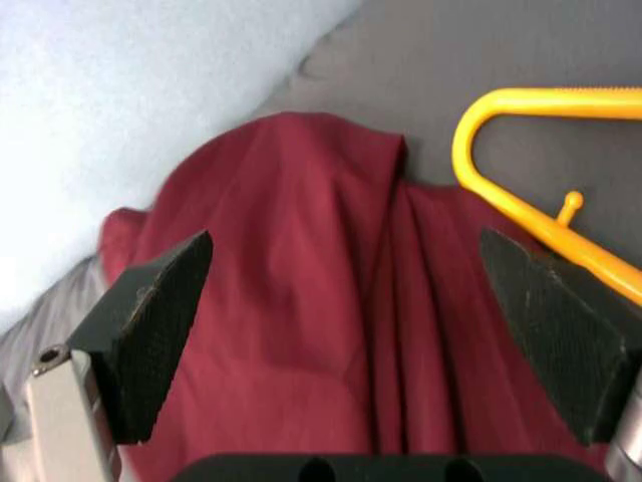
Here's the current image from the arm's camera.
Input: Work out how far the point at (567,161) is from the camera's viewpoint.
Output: around 18.1 centimetres
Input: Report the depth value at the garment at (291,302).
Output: around 21.3 centimetres
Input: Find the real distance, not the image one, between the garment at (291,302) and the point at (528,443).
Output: around 13.7 centimetres
